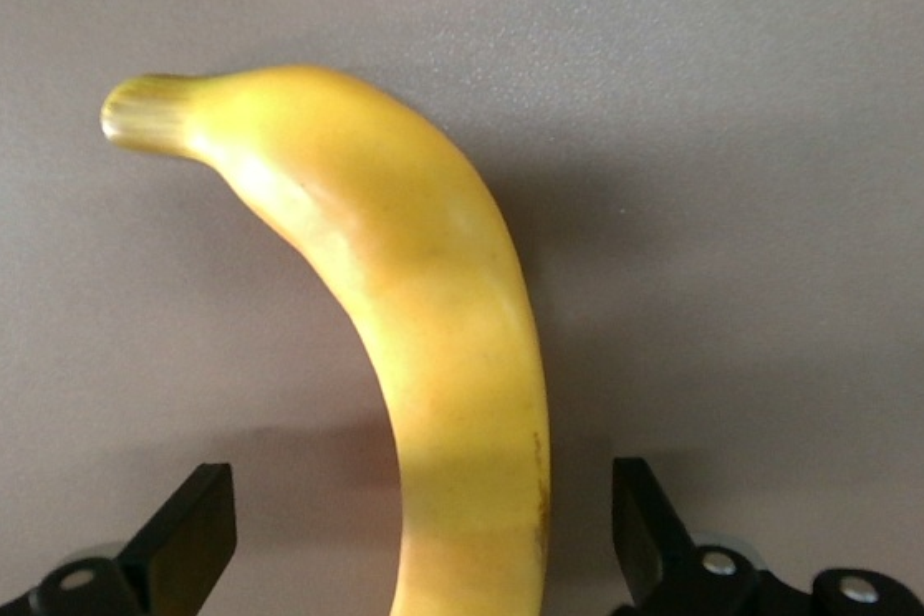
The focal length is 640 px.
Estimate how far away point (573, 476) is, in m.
0.16
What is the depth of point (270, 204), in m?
0.12
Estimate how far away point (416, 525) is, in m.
0.13
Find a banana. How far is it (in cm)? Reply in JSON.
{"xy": [429, 358], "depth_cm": 12.1}
